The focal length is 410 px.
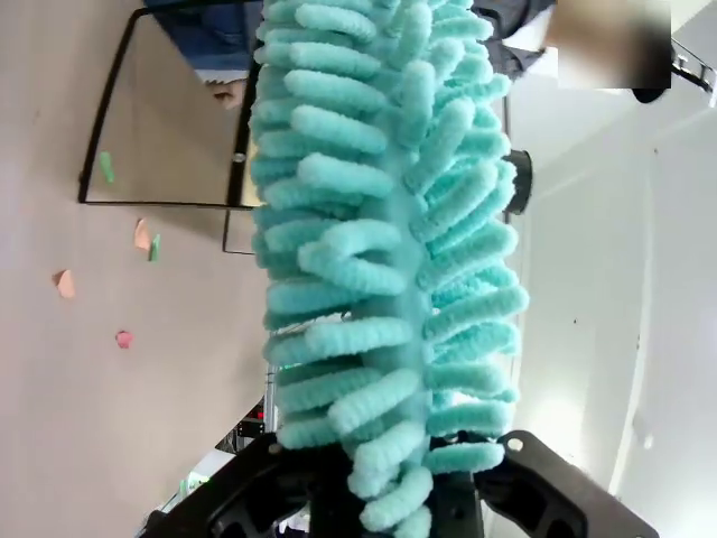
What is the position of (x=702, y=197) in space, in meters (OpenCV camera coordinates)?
(1.740, -0.390, 1.490)

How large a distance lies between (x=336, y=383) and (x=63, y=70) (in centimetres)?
34.1

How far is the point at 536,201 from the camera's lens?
3.315 metres

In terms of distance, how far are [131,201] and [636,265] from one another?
2547mm

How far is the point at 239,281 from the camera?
0.811 m

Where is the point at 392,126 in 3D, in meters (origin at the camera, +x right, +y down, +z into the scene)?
(0.008, -0.035, 0.090)

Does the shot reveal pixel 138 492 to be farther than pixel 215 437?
No

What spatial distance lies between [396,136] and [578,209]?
10.164 ft

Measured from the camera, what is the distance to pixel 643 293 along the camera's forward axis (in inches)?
78.06

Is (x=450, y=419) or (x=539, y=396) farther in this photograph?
(x=539, y=396)

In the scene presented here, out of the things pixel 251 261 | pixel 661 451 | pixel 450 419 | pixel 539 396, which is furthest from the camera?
pixel 539 396

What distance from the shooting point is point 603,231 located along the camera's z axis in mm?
2391

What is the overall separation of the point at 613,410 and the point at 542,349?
1050 mm

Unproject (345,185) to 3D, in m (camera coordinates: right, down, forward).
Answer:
(-0.003, -0.019, 0.084)

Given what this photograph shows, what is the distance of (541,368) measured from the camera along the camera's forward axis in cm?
316.1

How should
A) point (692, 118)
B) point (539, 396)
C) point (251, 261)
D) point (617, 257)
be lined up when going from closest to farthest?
point (251, 261) < point (692, 118) < point (617, 257) < point (539, 396)

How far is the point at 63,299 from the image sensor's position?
28.6 cm

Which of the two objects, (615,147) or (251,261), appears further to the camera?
(615,147)

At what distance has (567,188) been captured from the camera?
110.55 inches

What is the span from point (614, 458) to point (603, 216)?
160.1 centimetres

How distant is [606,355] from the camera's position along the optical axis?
2.305 m

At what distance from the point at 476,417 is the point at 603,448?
9.388 ft

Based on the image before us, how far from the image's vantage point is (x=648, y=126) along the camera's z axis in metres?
1.831
